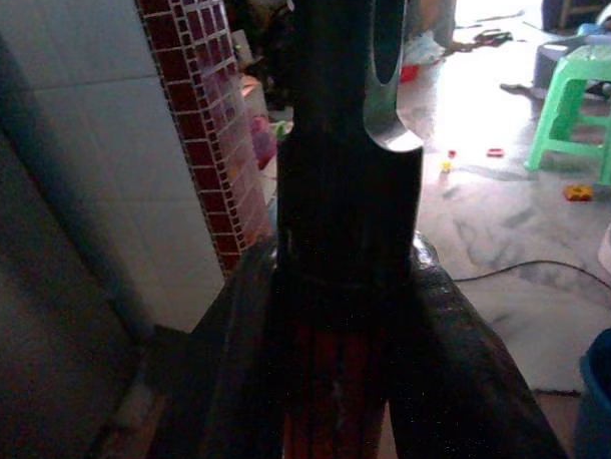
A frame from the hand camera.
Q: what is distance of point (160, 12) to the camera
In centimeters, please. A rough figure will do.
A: That's 59 centimeters.
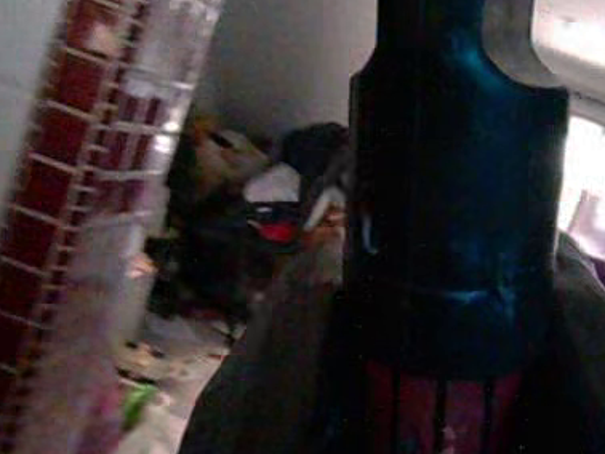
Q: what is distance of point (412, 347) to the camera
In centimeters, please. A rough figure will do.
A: That's 6 centimeters.
